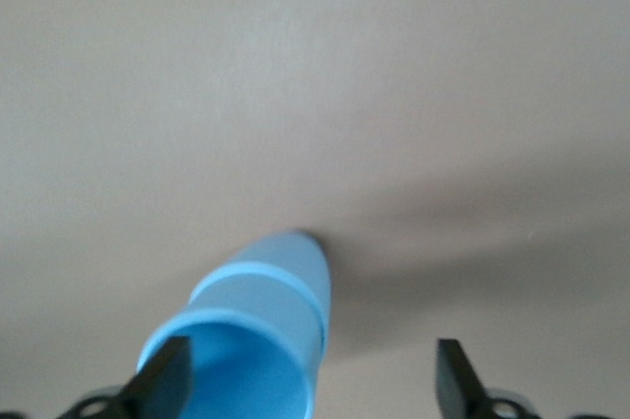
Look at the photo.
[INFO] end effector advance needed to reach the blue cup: 1.0 centimetres.
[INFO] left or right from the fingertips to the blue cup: Left.
